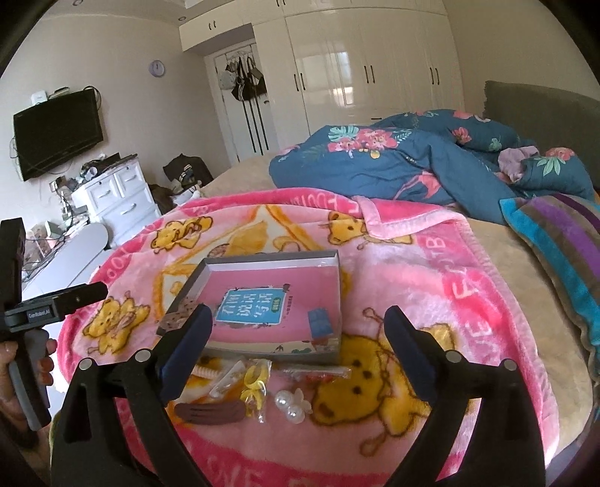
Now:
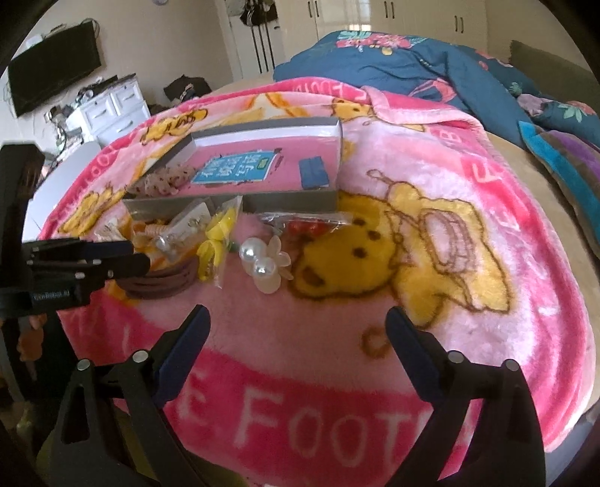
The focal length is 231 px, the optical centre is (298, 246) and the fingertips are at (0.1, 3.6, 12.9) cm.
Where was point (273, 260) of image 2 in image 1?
[299, 406]
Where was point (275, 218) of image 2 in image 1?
[296, 373]
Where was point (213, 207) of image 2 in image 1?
[246, 361]
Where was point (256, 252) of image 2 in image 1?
[287, 401]
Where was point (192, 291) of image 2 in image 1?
[242, 423]
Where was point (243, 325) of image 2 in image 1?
[282, 444]
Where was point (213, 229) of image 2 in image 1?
[252, 384]
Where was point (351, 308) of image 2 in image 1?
[352, 429]
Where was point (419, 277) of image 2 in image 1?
[398, 404]
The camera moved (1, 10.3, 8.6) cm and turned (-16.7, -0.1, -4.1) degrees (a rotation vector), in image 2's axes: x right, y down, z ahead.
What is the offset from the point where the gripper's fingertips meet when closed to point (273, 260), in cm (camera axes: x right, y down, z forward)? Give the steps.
Same point in image 1: (299, 406)
Lens distortion: too large to triangulate
Estimated depth ≈ 17.3 cm
Right of the camera = (x - centre x) * depth / focal length = (273 - 298) * 17.3 / 231 = -1.9 cm
Down from the camera = (y - centre y) * depth / focal length = (260 - 246) * 17.3 / 231 = 1.0 cm
Offset = (right, down, depth) - fingertips = (-1.9, 1.0, 17.3) - (0.1, 3.6, 12.9) = (-2.0, -2.6, 4.4) cm
Would closing now pinch that exact spot? no
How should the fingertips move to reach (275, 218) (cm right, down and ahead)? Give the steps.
Same point in image 1: (296, 373)
Lens distortion: too large to triangulate
Estimated depth ≈ 20.7 cm
Right of the camera = (x - centre x) * depth / focal length = (275 - 298) * 20.7 / 231 = -2.1 cm
Down from the camera = (y - centre y) * depth / focal length = (218 - 246) * 20.7 / 231 = -2.5 cm
Offset = (right, down, depth) - fingertips = (-2.1, -2.5, 20.7) - (0.1, 3.6, 12.9) = (-2.2, -6.1, 7.8) cm
Would closing now pinch that exact spot? no
